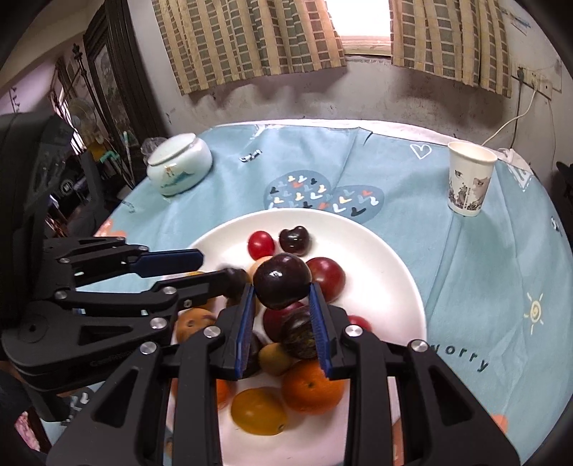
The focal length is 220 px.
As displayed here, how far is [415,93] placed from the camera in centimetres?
61.0

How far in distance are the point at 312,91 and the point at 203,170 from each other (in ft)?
2.323

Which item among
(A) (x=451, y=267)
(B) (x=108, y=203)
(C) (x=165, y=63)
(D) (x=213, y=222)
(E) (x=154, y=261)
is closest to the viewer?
(E) (x=154, y=261)

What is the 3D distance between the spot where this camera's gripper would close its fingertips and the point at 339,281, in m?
0.061

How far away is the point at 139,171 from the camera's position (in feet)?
4.468

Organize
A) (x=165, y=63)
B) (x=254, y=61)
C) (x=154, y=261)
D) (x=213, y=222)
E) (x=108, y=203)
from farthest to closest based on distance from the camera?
(x=108, y=203), (x=165, y=63), (x=254, y=61), (x=213, y=222), (x=154, y=261)

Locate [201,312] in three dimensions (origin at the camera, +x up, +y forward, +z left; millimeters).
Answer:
(-68, 175, 72)

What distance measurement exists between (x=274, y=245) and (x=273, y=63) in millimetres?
737

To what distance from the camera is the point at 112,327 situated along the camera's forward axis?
0.061 metres

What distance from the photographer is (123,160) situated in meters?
1.352

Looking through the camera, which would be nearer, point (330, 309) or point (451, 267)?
point (330, 309)

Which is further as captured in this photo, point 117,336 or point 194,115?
point 194,115

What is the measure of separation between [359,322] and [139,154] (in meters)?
1.691

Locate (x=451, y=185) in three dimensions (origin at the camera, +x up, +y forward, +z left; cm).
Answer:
(6.3, 21.6, -21.4)

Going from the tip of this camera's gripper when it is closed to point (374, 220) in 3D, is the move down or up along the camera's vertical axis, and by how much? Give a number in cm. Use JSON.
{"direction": "up", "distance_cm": 5.3}

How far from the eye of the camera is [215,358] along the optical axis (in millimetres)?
67

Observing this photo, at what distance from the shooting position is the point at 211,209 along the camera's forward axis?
1.063 ft

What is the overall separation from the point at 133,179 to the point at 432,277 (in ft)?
6.247

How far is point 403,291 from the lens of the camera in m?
0.157

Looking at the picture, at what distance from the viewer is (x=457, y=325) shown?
142 millimetres

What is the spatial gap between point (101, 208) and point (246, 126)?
175.6 cm

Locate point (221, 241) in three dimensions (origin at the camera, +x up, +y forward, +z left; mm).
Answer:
(-7, 243, 70)

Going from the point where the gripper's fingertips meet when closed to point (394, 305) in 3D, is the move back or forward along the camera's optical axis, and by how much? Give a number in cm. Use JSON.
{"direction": "forward", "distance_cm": 3.0}

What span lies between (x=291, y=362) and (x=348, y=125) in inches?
17.23

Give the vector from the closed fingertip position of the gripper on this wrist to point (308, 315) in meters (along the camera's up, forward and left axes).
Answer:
(-0.015, 0.004, -0.015)

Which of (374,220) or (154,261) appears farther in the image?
(374,220)

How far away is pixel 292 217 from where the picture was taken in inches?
9.30
